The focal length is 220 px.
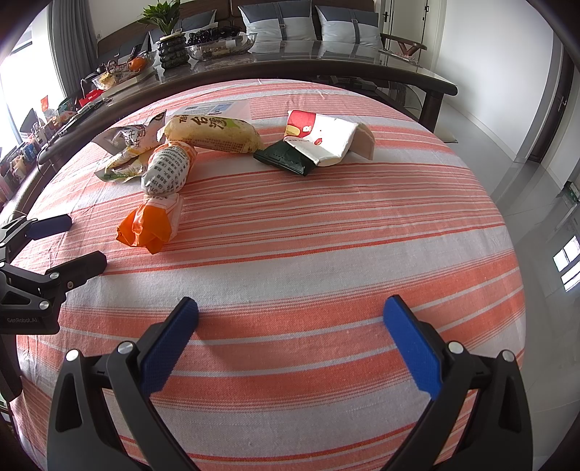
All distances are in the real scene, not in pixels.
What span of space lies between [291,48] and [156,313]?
1992mm

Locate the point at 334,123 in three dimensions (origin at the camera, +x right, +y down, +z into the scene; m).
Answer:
(0.034, -0.088, 0.149)

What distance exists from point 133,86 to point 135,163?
57.2 centimetres

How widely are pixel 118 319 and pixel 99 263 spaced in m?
0.047

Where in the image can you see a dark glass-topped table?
(326, 54)

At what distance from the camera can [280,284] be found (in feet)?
0.393

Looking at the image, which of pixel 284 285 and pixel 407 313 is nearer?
pixel 407 313

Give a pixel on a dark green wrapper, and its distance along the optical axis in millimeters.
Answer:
[286,157], 161 millimeters

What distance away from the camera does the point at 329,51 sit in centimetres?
136.1

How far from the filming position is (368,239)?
13.6cm

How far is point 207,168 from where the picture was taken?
180 millimetres

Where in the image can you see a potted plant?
(167, 32)

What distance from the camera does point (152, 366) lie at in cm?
6.0

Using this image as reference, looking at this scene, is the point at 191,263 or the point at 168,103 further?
the point at 168,103

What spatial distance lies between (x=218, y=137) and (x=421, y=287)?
18.4 centimetres

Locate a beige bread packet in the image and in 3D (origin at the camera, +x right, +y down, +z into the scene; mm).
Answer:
(214, 132), at (-61, -88, 159)

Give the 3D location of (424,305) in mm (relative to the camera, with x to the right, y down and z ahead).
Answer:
(78, 38, 109)

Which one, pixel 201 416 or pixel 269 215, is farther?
pixel 269 215

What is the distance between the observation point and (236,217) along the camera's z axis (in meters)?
0.147

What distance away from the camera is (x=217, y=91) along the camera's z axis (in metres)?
0.323

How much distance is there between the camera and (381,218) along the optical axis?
146 millimetres
